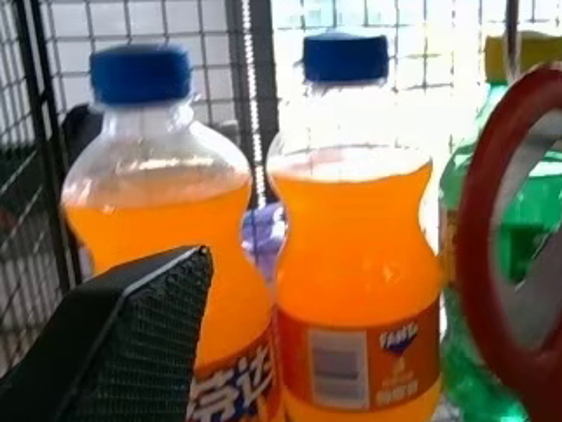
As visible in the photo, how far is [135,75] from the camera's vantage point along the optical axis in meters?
0.215

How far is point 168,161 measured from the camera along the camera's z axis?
222 mm

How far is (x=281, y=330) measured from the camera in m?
0.252

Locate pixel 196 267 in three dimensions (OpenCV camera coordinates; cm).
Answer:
(-1.1, 0.8, 9.9)

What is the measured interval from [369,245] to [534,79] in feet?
0.407

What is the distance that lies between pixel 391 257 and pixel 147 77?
97 millimetres

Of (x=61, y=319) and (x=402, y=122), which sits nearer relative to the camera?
(x=61, y=319)

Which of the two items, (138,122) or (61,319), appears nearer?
(61,319)

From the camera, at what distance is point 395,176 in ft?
0.766

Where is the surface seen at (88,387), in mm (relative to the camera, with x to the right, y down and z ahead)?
(-17, 16, 67)

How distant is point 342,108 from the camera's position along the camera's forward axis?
23.5 centimetres

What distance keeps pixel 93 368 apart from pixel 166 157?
0.518 ft

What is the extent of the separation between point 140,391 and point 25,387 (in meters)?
0.014

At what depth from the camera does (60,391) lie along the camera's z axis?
0.214ft

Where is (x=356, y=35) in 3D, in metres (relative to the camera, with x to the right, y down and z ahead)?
(0.026, -0.059, 0.234)

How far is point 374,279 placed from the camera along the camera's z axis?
0.770ft

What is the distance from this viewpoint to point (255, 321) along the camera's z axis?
23.4cm

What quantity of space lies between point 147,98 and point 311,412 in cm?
12.2

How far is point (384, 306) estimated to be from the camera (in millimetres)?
234

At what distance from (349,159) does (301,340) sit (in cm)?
6.6
